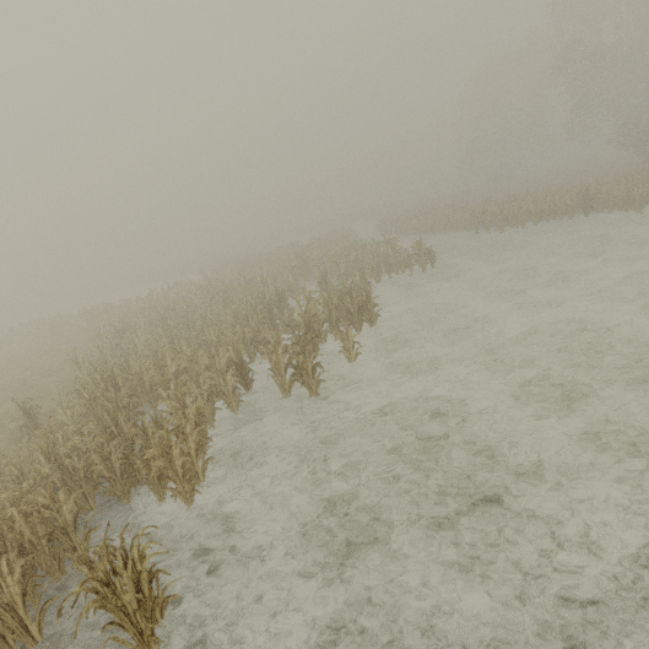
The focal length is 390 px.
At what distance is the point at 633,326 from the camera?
400 inches

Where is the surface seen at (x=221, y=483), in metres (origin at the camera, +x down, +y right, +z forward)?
(3.24, -2.09, 7.73)

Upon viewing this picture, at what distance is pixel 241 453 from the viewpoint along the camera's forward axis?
28.4 ft

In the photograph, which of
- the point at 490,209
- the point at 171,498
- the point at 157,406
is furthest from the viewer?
the point at 490,209

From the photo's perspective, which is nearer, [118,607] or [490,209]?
[118,607]

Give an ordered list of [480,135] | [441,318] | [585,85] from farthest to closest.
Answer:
[480,135]
[585,85]
[441,318]

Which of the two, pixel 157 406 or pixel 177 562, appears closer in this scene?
pixel 177 562

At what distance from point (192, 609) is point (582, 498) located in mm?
5771

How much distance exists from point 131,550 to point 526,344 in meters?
10.1

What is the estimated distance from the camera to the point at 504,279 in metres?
16.4

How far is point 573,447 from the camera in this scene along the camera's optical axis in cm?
666

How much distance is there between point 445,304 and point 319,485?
10056 millimetres

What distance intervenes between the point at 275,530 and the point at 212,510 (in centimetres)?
147

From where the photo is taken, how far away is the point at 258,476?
304 inches

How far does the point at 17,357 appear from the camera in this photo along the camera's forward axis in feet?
79.7

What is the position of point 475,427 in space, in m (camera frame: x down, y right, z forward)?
(2.06, 2.99, 7.76)

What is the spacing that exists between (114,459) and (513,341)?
1020 centimetres

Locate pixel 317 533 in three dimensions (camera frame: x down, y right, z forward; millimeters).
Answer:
(3321, -122, 6054)

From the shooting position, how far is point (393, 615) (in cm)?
460

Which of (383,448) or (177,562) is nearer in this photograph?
(177,562)

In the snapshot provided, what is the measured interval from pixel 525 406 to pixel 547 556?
359cm

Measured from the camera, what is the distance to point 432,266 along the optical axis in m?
21.0

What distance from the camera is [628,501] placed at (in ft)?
17.8
